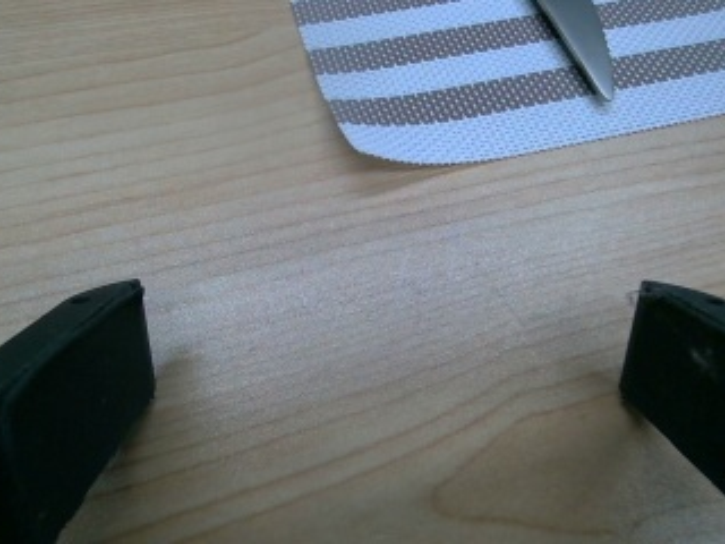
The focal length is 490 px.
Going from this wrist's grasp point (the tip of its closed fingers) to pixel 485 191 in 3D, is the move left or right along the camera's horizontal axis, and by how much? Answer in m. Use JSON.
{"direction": "right", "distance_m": 0.025}

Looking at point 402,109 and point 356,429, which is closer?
point 356,429

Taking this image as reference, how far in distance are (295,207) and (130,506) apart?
0.069 metres

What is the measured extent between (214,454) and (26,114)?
101mm

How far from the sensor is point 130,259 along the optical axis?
10.5 cm

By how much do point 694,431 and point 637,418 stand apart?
2.2 centimetres

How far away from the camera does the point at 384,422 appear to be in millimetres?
94

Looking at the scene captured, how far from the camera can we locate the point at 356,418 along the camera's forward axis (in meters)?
0.094

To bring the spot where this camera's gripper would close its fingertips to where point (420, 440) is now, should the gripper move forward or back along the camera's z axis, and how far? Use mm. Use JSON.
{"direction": "back", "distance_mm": 20}

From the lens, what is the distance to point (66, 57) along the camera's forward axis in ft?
0.431

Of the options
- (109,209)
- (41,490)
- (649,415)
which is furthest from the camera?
(109,209)

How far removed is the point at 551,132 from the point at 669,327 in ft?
0.214

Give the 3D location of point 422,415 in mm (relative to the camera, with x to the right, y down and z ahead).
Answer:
(11, 28, 95)

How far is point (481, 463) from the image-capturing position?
9.2 centimetres

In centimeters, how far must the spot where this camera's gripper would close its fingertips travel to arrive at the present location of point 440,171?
3.5

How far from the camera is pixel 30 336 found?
6.3 cm

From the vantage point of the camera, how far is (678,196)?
12.2 cm

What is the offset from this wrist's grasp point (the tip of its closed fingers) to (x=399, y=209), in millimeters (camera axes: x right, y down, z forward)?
(4, -21, 2)

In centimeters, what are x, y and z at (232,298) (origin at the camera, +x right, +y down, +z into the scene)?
(-2.8, 0.6, 10.3)

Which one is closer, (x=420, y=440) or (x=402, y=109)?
(x=420, y=440)

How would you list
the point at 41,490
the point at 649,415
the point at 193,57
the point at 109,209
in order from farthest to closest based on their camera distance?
1. the point at 193,57
2. the point at 109,209
3. the point at 649,415
4. the point at 41,490

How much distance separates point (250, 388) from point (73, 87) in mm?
97

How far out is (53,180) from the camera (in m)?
0.113

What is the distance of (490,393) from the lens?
9.8 cm

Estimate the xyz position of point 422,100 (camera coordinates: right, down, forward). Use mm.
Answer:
(16, -45, 129)

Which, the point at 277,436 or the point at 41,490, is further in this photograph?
the point at 277,436

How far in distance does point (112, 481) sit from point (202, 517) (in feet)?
0.059
